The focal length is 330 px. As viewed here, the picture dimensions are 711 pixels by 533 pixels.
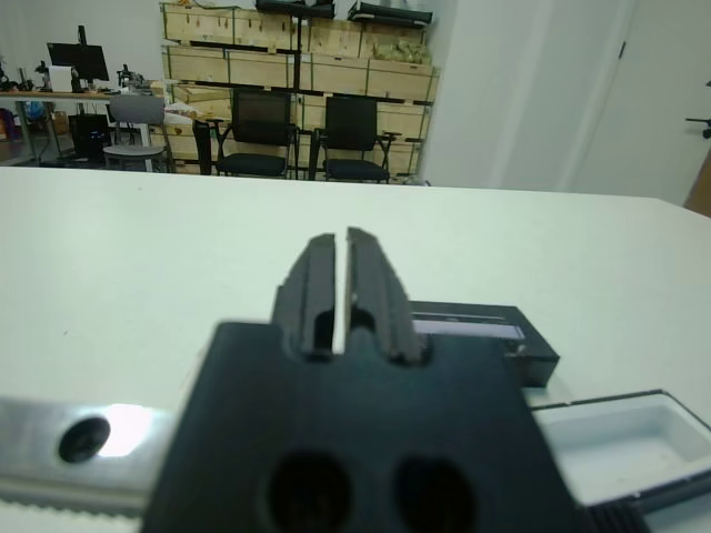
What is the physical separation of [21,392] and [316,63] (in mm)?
2920

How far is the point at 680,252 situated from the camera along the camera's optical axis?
1.432ft

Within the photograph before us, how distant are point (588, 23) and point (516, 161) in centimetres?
107.1

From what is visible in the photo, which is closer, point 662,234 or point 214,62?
point 662,234

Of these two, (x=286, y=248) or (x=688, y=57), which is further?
(x=688, y=57)

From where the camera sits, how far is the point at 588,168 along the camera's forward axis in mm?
2715

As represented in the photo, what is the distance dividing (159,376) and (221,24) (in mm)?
3167

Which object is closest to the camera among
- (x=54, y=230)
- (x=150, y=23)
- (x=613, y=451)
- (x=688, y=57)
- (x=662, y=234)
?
(x=613, y=451)

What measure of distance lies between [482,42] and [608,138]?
1241mm

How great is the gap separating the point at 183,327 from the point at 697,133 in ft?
10.030

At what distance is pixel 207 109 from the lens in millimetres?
2660

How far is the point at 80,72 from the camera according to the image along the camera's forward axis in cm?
296.4

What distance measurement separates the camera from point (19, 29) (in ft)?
9.857

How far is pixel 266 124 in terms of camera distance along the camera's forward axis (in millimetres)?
2447

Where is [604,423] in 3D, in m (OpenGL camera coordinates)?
(0.136, -0.079, -0.163)

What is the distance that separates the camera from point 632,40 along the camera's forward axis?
7.697ft

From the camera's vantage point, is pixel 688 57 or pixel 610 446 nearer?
pixel 610 446

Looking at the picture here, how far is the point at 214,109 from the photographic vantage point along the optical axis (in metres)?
2.666

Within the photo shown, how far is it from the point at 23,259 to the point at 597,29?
3561mm

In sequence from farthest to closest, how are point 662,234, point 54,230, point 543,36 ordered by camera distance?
point 543,36, point 662,234, point 54,230

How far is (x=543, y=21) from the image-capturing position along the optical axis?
93.56 inches

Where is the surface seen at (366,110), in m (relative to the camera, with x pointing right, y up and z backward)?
(0.224, 1.181, -2.452)

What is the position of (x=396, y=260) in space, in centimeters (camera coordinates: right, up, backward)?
(6.3, 0.8, -34.7)
